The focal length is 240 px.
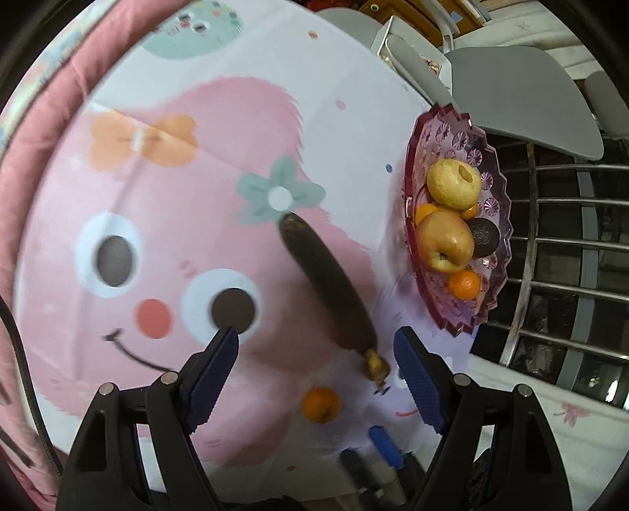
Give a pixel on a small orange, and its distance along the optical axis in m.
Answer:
(320,403), 0.212 m

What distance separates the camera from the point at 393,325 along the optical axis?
0.277m

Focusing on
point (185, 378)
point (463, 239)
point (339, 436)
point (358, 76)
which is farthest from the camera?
point (339, 436)

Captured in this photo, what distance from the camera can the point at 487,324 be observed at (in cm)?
47.9

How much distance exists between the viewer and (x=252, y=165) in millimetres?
189

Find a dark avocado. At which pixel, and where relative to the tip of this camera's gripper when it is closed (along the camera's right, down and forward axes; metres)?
(484, 238), offset (0.228, -0.073, 0.131)

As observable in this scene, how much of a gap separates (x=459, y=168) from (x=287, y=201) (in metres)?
0.206

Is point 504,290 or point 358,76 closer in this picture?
point 358,76

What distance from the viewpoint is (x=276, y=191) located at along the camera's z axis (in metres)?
0.201

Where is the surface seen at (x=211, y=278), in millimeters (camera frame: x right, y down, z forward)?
(-83, 10, 185)

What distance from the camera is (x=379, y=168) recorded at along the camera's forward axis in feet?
0.810

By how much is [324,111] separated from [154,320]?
25.3cm

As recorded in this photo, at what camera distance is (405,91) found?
0.851 ft

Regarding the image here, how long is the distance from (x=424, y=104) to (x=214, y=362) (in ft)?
1.313

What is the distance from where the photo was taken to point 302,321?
0.224 m

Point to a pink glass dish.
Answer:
(495, 219)

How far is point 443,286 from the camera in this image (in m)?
0.275

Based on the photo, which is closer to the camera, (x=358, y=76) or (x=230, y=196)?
(x=230, y=196)

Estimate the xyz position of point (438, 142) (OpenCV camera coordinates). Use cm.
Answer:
(15.5, -15.5, 24.3)

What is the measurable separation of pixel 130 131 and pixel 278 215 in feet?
0.524
